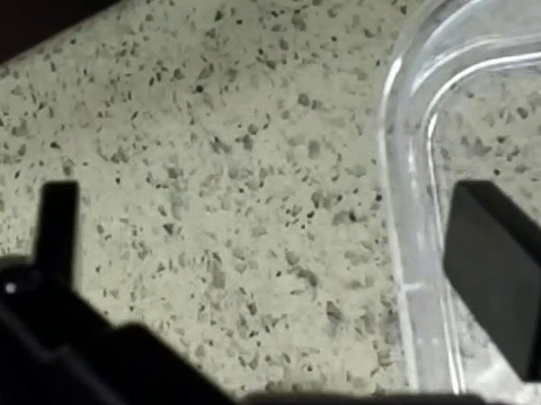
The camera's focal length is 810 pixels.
How far away from the viewer does the spot at (273,207) sit? (Unit: metres) Round it.
=> 0.27
please estimate depth for the spot at (234,85)
(Unit: metres) Round it.
=> 0.27
Range to the spot at (248,2)? (Unit: metres) Round it.
=> 0.27
How far away from the viewer does the spot at (513,175) sit? (Unit: metres) Round it.
=> 0.26
How much distance separates the camera from the spot at (455,21)? (Unit: metres) Round it.
=> 0.26
